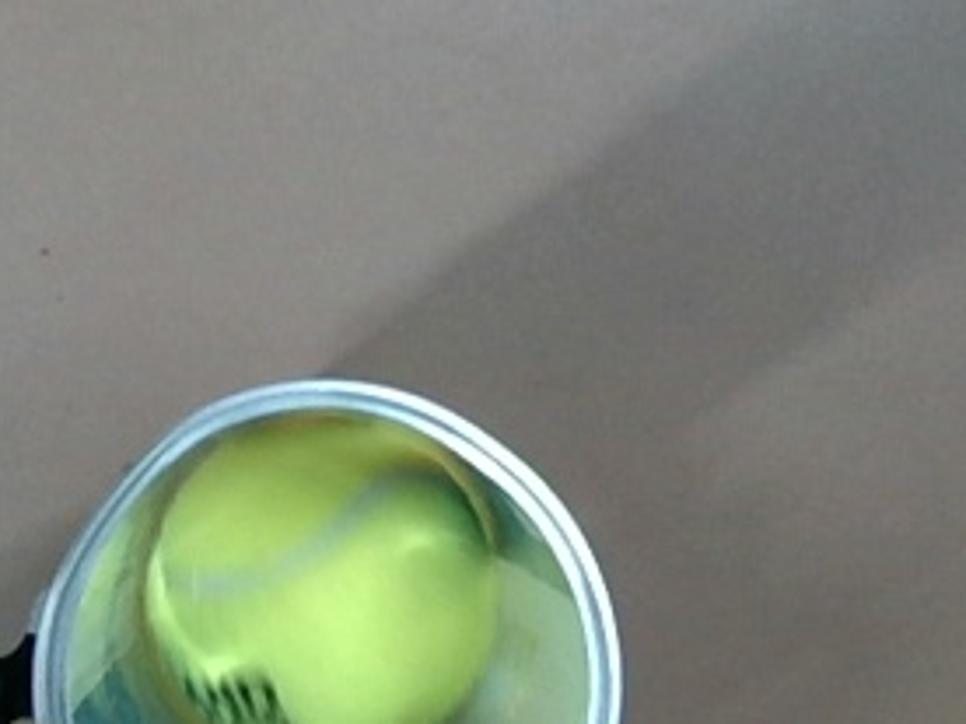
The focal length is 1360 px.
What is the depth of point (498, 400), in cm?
38.1
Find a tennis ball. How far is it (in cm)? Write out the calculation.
Pixel: (323, 568)
Edge pixels: (187, 476), (461, 704)
Span in the image = √((461 - 187)² + (704 - 476)²) = 356 px
Actual span ≈ 4.7 cm
Depth = focal length × actual span / span in the image = 1360 × 4.7 / 356 = 18.0 cm
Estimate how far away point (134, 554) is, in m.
0.18
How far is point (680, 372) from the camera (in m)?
0.38
